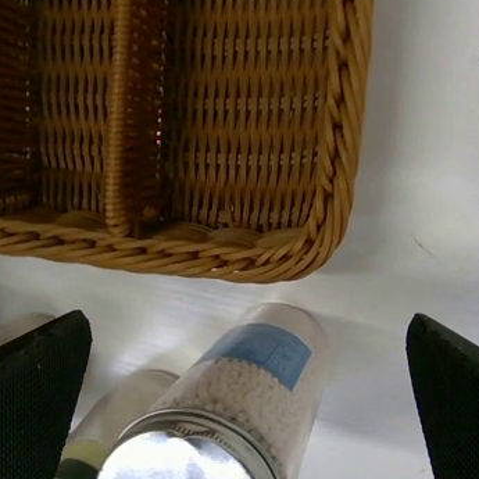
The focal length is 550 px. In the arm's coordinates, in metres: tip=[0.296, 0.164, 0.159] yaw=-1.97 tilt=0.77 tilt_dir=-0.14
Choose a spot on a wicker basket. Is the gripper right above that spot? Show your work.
Wicker basket: at (111, 96)
Going straight down, the gripper lands at: (304, 272)
Offset right in the image: about -0.085 m
Offset up in the image: about 0.075 m
Image right, in the arm's axes = (cos(yaw), sin(yaw)) = (cos(-1.97), sin(-1.97)) = (-0.389, -0.921)
Image up, in the arm's axes = (-sin(yaw), cos(yaw)) = (0.921, -0.389)
Move = offset right * image right + offset up * image up = -0.085 * (-0.389, -0.921) + 0.075 * (0.921, -0.389) = (0.102, 0.049) m
Goal = tip + move = (0.296, 0.164) + (0.102, 0.049) = (0.398, 0.213) m
Length of the move = sqrt(0.102^2 + 0.049^2) = 0.113 m
Lined up (within 0.02 m)? 0.113 >= 0.02, so no
